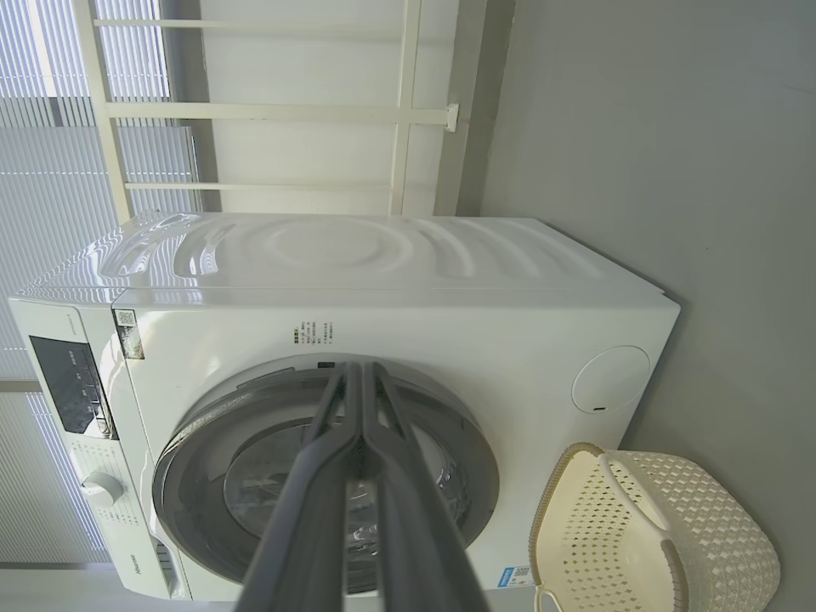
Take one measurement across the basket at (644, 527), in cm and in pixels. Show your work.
Physical span ~ 27.4 cm
Edges: (533, 527), (758, 527)
Span in the image = 758 - 533 = 225 px
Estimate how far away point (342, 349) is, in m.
0.48
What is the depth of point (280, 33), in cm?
99.8
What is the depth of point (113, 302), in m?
0.44
